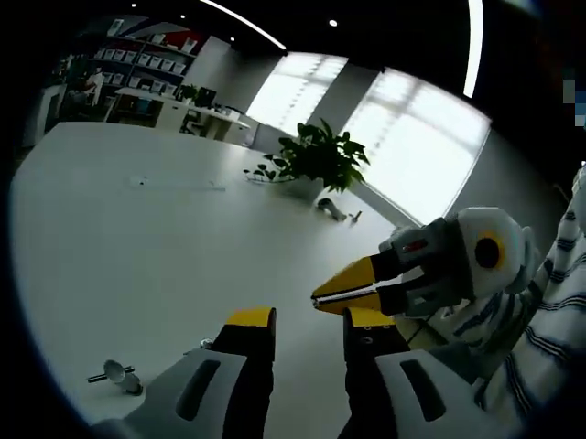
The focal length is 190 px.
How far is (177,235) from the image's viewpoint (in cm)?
28.9

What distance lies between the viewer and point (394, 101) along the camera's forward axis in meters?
2.08

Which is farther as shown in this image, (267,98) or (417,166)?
(267,98)

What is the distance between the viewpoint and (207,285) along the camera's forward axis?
0.821ft

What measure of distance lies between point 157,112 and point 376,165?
314.6 centimetres

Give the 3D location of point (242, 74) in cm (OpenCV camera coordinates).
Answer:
(-164.3, -385.3, 370.0)

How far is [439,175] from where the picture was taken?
190.0 cm

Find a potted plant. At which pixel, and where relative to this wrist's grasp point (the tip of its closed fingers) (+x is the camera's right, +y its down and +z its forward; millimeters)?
[316,158], offset (41, -338, 681)

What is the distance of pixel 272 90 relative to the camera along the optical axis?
323.7 cm

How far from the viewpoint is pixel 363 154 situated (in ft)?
2.49

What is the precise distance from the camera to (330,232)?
0.70 m

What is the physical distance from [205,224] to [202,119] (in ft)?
13.99

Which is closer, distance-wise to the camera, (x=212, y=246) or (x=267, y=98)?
(x=212, y=246)

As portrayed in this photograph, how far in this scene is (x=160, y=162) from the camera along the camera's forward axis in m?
0.45

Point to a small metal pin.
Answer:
(115, 373)

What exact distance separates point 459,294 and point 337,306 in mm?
114

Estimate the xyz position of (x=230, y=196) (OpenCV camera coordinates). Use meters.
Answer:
(-0.215, -0.079, 0.518)

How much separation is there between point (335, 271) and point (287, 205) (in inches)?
12.55

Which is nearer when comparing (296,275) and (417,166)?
(296,275)
